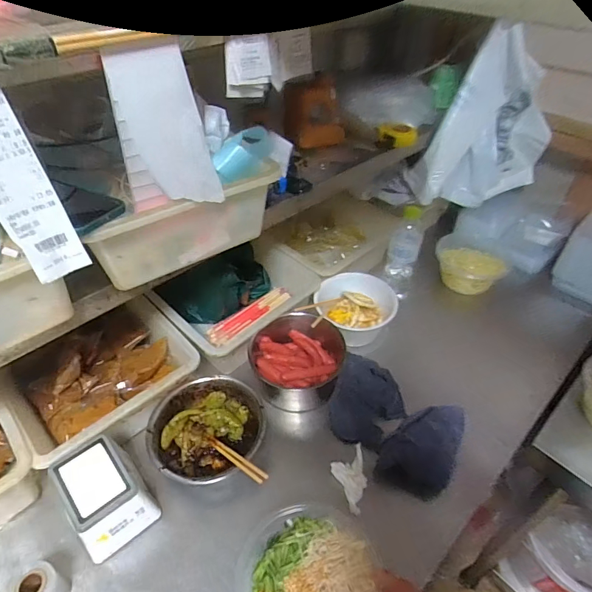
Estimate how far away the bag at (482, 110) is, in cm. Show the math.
Edge pixels: (521, 24), (428, 202)
Physical span ≈ 45.2 cm
Span in pixels = √((521 − 428)² + (202 − 24)²) = 201 px
Focal length ≈ 410 px
Depth = focal length × physical span ÷ span in pixels = 410 × 45.2 ÷ 201 = 92.2 cm
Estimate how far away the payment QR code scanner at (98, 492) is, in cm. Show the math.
Edge pixels: (75, 451), (130, 542)
Physical span ≈ 15.2 cm
Span in pixels = √((130 − 75)² + (542 − 451)²) = 106 px
Depth = focal length × physical span ÷ span in pixels = 410 × 15.2 ÷ 106 = 58.8 cm
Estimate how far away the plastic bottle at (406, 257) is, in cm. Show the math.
Edge pixels: (420, 206), (394, 290)
Physical span ≈ 19.1 cm
Span in pixels = √((420 − 394)² + (290 − 206)²) = 88 px
Depth = focal length × physical span ÷ span in pixels = 410 × 19.1 ÷ 88 = 89.0 cm
